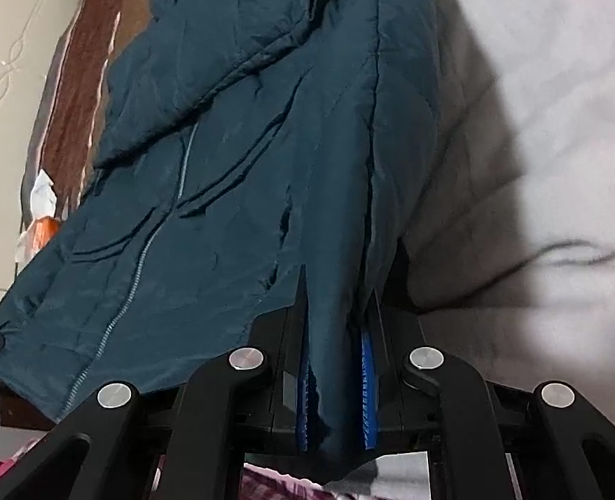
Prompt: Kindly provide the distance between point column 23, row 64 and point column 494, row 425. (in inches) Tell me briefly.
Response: Measured in 3D, the distance from point column 23, row 64 to point column 494, row 425 is 67.1 inches.

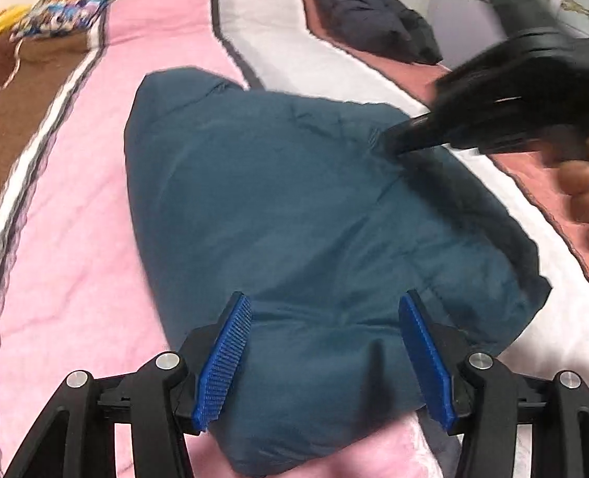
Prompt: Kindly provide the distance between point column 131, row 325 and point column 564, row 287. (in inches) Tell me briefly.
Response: Measured in 3D, the distance from point column 131, row 325 to point column 564, row 287 is 17.7 inches.

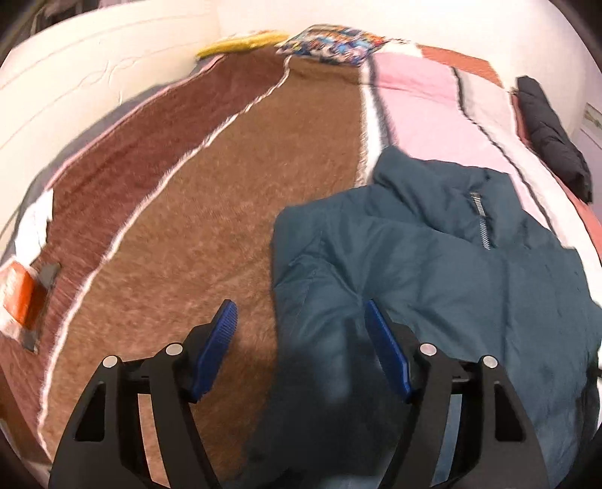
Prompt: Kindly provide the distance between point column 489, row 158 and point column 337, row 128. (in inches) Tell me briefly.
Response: Measured in 3D, the distance from point column 489, row 158 to point column 337, row 128 is 14.3 inches.

